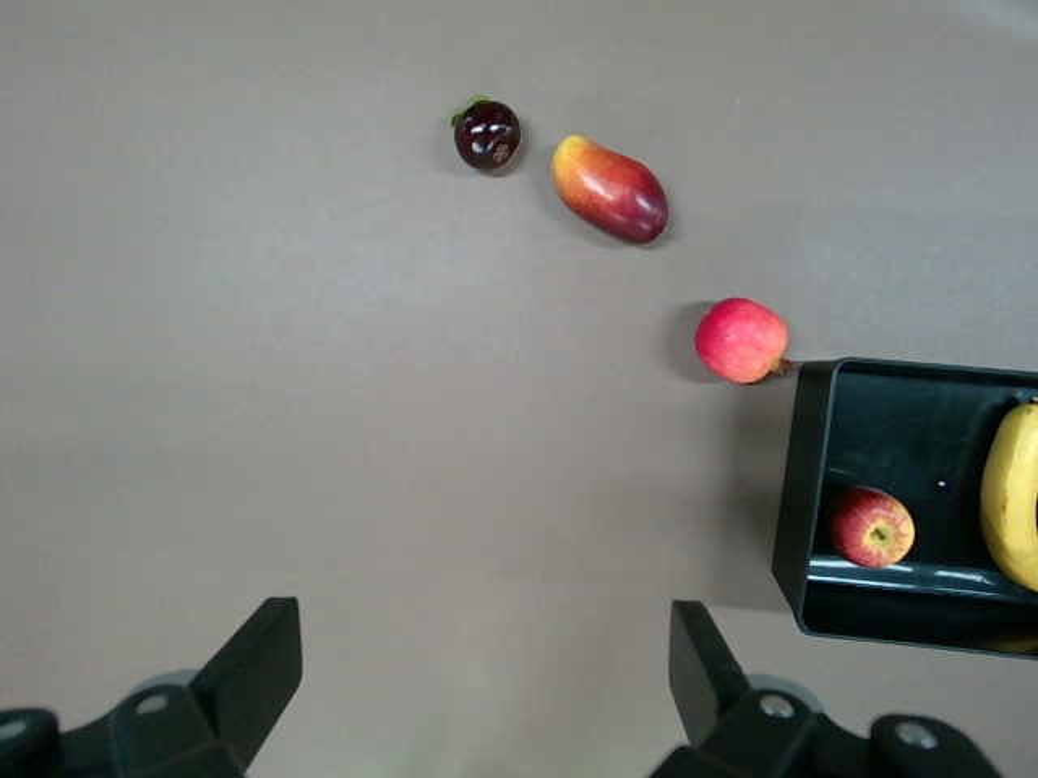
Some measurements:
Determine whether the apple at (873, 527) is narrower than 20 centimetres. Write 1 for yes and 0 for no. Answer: 1
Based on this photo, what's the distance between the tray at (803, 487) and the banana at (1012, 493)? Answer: It's about 20.1 centimetres.
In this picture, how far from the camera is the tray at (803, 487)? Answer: It's roughly 56.0 centimetres from the lens.
